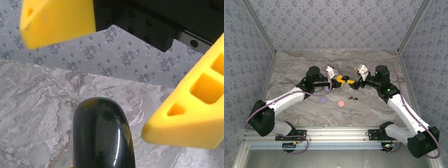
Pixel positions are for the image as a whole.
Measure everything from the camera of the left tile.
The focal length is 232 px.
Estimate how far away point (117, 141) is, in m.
0.071
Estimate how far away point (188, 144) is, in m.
0.100
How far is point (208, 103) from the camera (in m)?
0.097
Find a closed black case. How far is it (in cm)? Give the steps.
Location: (103, 156)
Opposite edges: (73, 165), (134, 163)
Apparent size = sqrt((134 - 73)^2 + (165 - 163)^2) = 61 px
Real size ≈ 1.9 cm
Depth = focal length * real size / apparent size = 232 * 1.9 / 61 = 7.2 cm
